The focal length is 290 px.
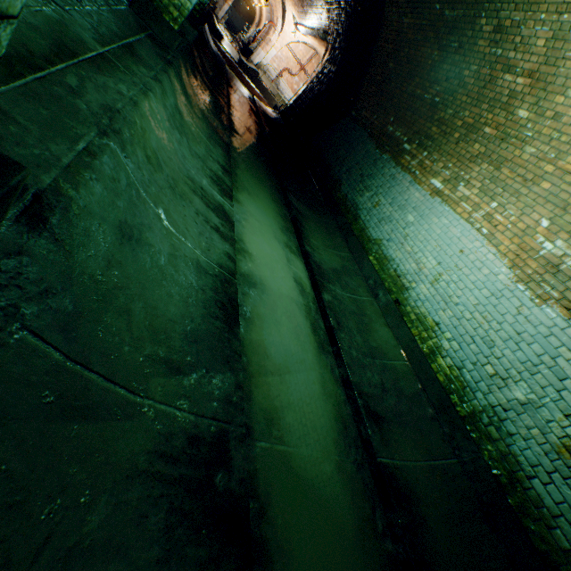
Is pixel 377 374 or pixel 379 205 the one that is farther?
pixel 379 205

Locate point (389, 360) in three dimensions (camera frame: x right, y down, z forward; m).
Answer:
(1.47, 1.07, 4.05)

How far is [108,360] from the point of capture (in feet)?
3.71

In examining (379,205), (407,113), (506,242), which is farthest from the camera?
(407,113)

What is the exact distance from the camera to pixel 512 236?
4.12 meters

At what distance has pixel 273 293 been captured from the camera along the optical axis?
10.6 ft

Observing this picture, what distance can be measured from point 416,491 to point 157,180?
141 inches

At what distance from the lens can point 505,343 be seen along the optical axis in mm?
3619

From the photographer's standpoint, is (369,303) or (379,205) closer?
(369,303)

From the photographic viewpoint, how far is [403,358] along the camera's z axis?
417 cm

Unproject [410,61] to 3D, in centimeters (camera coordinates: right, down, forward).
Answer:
(316, -565, 719)

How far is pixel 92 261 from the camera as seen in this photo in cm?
121

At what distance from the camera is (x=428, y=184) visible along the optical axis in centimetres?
564

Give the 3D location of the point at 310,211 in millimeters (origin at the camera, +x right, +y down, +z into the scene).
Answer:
(600, -1759, 6742)

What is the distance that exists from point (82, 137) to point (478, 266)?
4.86m

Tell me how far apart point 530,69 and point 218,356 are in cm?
618

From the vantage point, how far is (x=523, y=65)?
4473 millimetres

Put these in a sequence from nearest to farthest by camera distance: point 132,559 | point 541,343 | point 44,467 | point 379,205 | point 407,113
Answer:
point 44,467 → point 132,559 → point 541,343 → point 379,205 → point 407,113

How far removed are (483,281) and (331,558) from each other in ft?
12.9

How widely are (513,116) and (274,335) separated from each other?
17.5 feet

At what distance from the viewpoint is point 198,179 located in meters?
3.01

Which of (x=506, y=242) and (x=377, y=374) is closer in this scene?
(x=377, y=374)

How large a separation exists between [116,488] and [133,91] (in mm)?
2650
